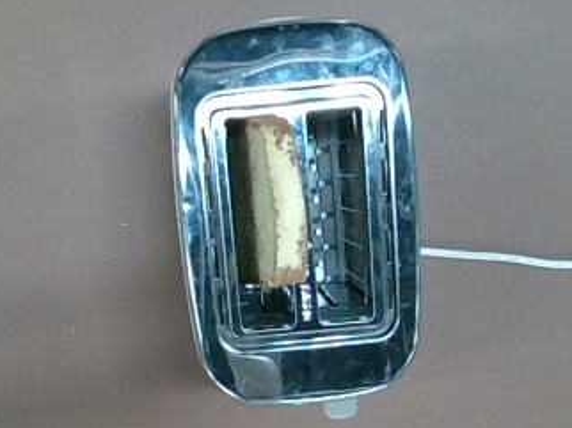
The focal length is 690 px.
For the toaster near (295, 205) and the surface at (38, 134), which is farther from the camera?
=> the surface at (38, 134)
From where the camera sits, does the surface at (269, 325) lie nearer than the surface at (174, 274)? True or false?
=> true
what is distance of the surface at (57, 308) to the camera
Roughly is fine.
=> approximately 619mm
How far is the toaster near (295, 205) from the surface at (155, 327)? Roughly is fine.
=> approximately 277mm
